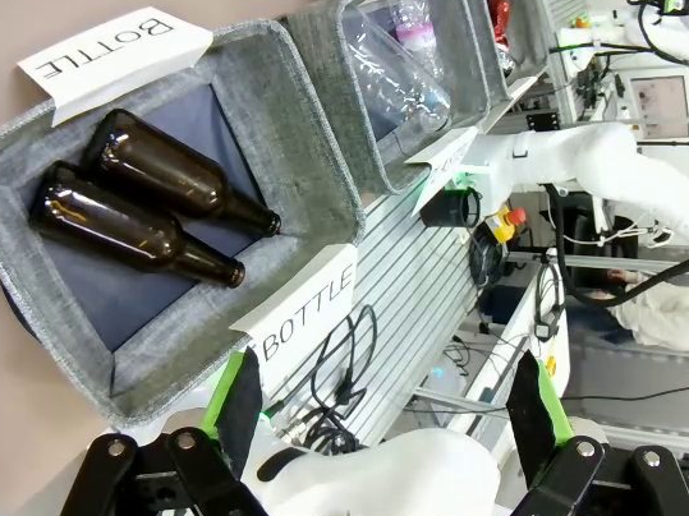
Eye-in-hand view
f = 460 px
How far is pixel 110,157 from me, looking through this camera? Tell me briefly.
It's roughly 30.7 cm from the lens.
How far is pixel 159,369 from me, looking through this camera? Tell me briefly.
It's roughly 35.4 cm from the lens.
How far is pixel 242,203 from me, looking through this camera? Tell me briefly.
It's roughly 40.7 cm from the lens.
